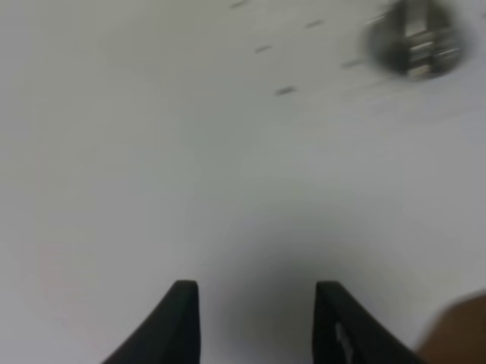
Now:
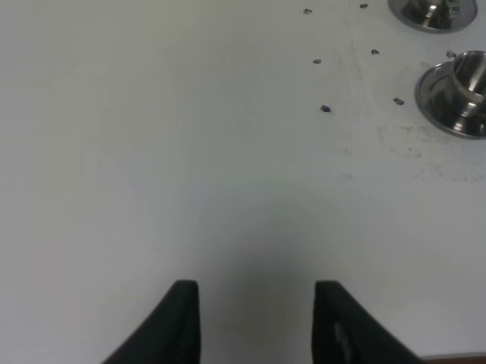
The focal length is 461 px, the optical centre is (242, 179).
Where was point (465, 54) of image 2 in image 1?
out of view
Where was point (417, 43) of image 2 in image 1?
out of view
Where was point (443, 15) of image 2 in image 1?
out of view
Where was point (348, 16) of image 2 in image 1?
out of view
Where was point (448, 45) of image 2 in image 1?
out of view
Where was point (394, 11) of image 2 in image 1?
out of view
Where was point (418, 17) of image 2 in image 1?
out of view
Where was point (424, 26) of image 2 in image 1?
out of view
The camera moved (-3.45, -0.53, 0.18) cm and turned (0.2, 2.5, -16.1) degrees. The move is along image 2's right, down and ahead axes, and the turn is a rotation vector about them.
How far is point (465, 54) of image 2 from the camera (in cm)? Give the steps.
In image 1: out of view, so can't triangulate
Depth by eye ≈ 42.9 cm
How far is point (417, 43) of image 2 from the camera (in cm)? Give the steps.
In image 1: out of view, so can't triangulate
Depth by eye ≈ 49.1 cm
